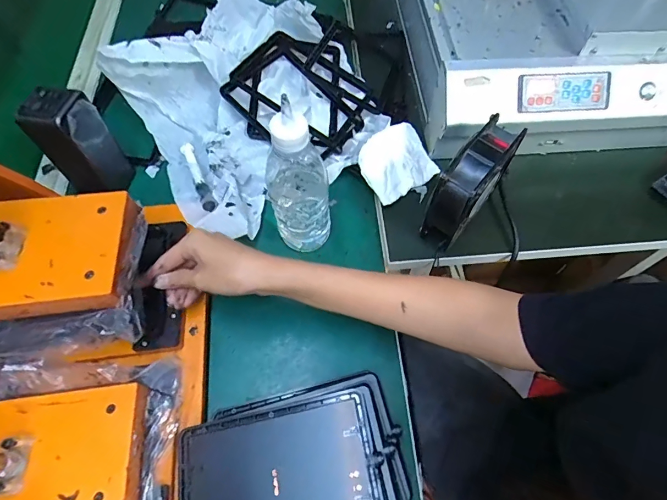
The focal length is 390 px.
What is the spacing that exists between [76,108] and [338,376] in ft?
1.267

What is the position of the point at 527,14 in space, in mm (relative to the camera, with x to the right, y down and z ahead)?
(252, -305, 482)

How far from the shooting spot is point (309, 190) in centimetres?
42.5

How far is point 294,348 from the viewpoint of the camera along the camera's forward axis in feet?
1.409

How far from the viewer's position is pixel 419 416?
0.554m

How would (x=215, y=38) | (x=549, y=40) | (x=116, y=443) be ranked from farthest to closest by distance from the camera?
(x=215, y=38) > (x=549, y=40) > (x=116, y=443)

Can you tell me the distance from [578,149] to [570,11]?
0.180m

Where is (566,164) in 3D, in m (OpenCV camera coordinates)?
(0.334, -0.122, 0.529)

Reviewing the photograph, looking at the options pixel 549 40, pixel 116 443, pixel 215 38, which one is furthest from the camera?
pixel 215 38

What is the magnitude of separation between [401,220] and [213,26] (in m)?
0.358

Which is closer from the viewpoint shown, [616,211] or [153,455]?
[153,455]

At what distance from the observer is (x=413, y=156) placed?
50.7 centimetres

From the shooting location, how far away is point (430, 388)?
0.559 m

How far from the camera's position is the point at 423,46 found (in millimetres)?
526

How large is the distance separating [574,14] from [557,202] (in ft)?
0.824

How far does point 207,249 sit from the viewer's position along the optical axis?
0.375 m

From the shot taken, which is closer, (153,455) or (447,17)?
(153,455)

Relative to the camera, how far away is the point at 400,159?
49.9 centimetres

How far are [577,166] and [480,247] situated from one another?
219 millimetres

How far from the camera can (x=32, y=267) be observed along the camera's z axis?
1.108 ft

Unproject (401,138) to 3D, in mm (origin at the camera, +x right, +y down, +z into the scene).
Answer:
(92, -149, 510)

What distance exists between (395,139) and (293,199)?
0.172 m

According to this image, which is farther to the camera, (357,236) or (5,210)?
(357,236)
